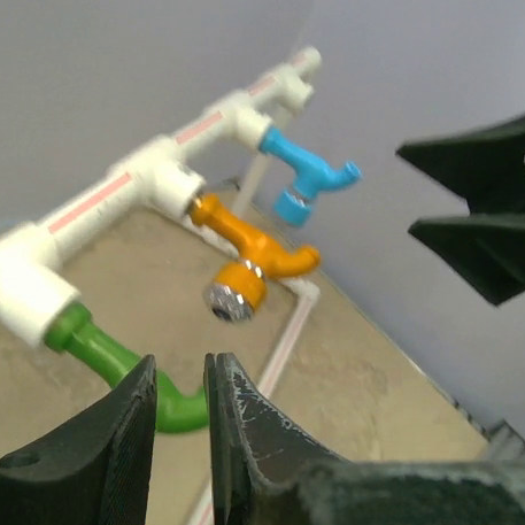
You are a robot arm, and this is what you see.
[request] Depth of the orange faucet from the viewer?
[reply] That's 343 mm.
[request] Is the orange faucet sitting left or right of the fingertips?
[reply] For the orange faucet, it's right.
